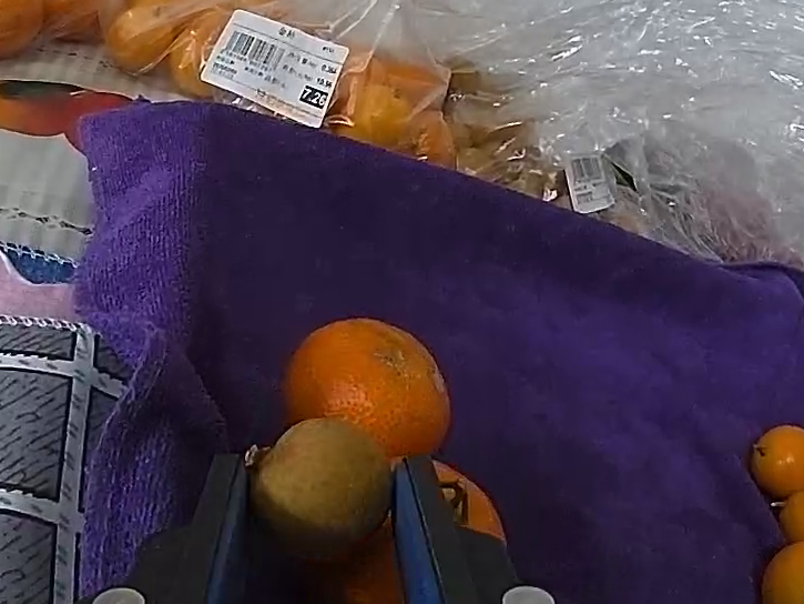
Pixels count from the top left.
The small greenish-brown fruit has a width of 2.3 cm.
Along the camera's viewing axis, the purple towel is 25.3 cm out.
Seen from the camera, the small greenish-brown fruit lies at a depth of 11.0 cm.
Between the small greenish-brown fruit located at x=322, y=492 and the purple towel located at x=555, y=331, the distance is 17.0 cm.
